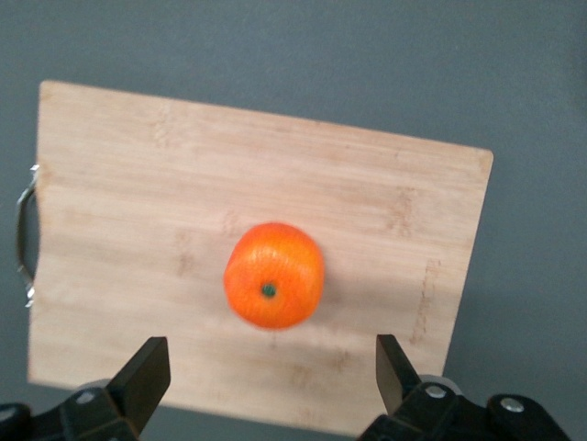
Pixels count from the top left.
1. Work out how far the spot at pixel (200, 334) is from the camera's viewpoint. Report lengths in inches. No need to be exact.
I'd say 11 inches.
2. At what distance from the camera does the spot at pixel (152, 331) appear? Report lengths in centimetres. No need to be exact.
Maybe 28 centimetres.
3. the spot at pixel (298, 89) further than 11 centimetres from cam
yes
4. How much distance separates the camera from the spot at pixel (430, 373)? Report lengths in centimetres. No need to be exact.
It's about 28 centimetres away.
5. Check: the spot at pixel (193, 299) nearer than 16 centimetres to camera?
no
